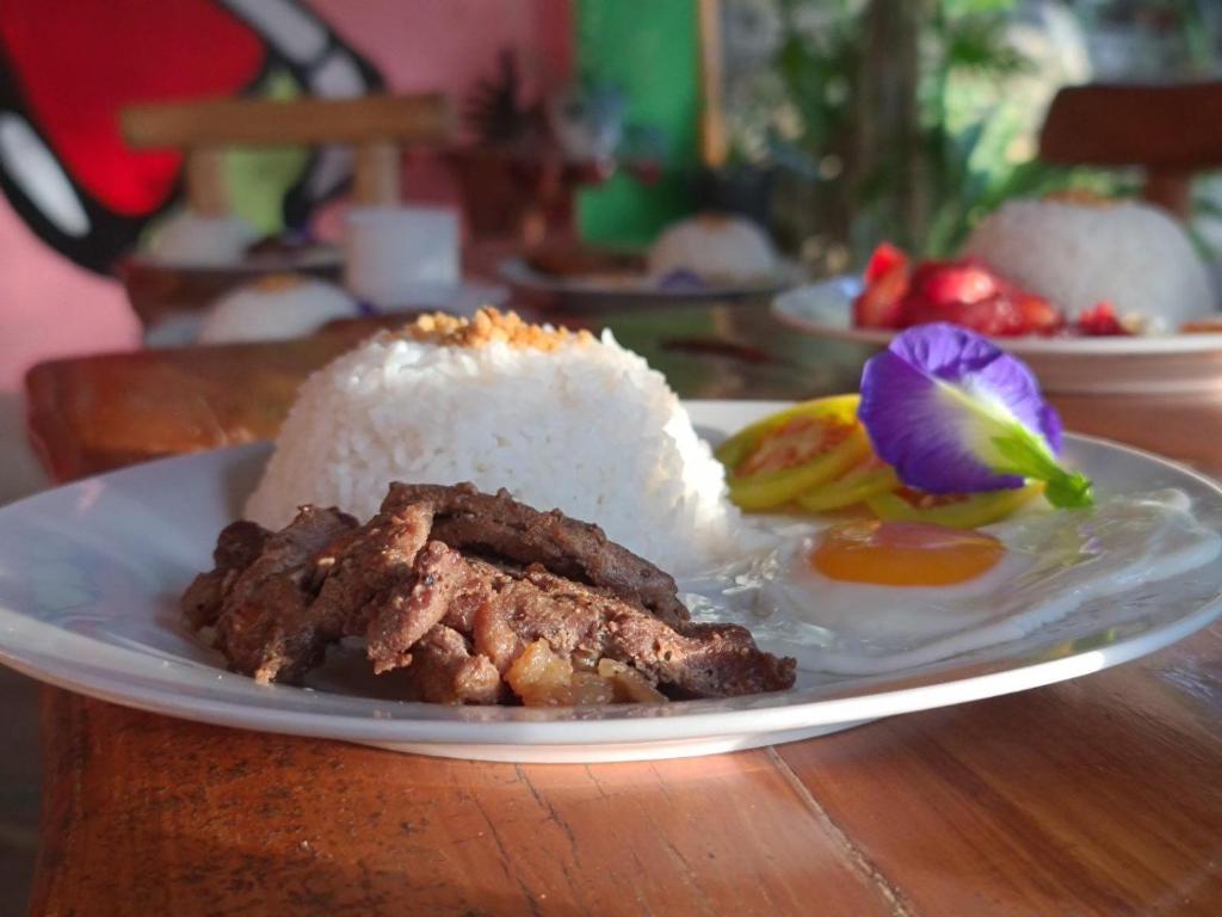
I'm curious how wide the white cup at (401,253) is. Use a full sentence.
A grasp on the white cup at (401,253) requires a jaw opening of about 0.1 m.
Length of the blurred background plate at (624,288)? Use a full sentence.
Based on the photo, the length of the blurred background plate at (624,288) is estimated at 0.2 m.
Which is farther away in this picture, the blurred background plate at (624,288) or the wooden chair back at (290,129)? Use a full sentence.
Of the pair the blurred background plate at (624,288) and the wooden chair back at (290,129), the one farther out is the wooden chair back.
